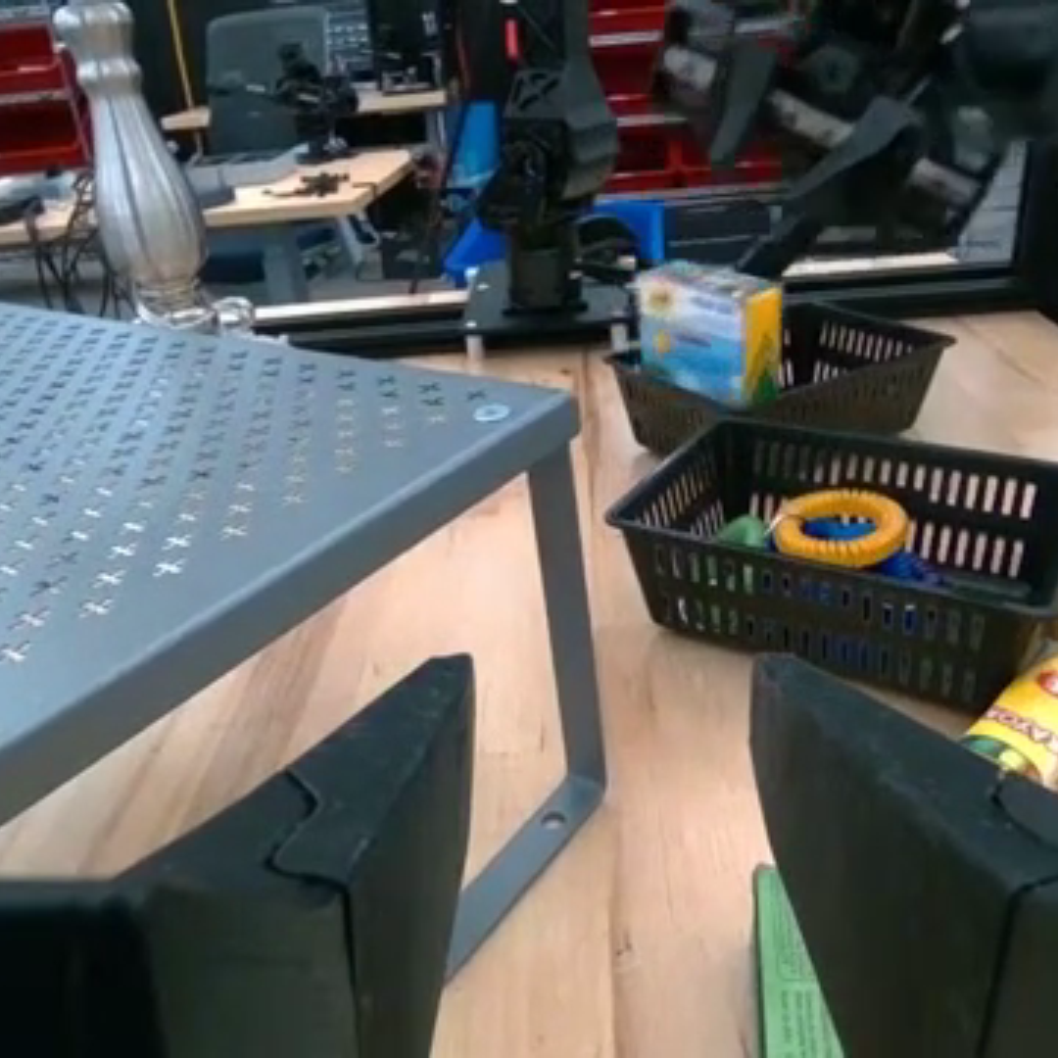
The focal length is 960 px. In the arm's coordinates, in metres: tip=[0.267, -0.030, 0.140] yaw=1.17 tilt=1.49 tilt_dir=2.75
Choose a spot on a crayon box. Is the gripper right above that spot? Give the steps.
Crayon box: pixel (709, 333)
Going straight down, the gripper lands at: (629, 837)
Gap right in the picture ≈ 0.074 m
Gap up in the picture ≈ 0.383 m
Picture right, in the arm's axes = (cos(yaw), sin(yaw)) = (cos(1.17), sin(1.17)) = (0.390, 0.921)
Picture up, in the arm's axes = (-sin(yaw), cos(yaw)) = (-0.921, 0.390)
Move = gap right × picture right + gap up × picture up = 0.074 × (0.390, 0.921) + 0.383 × (-0.921, 0.390) = (-0.324, 0.218) m
Goal = tip + move = (0.267, -0.030) + (-0.324, 0.218) = (-0.057, 0.188) m
Distance to move = √((-0.324)² + 0.218²) = 0.391 m
Lined up (within 0.02 m)? 0.391 ≥ 0.02, so no
